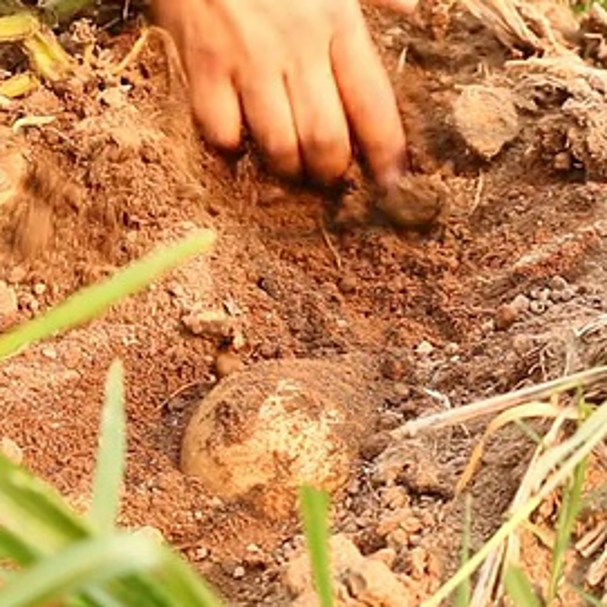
Seen from the camera, the twig near (511, 399) lies at a depth of 100.3 centimetres.
Comparing the green leaf near (110, 451) with the potato near (278, 433), the object at greater depth is the potato.
Along the camera's viewing axis, point (43, 393) is 112.3 centimetres out.
The depth at point (131, 169) is 121.2 centimetres.
From the lens, point (536, 243) is about 119.5 centimetres away.
The distance between the lens and point (236, 207) is 125.4 centimetres.
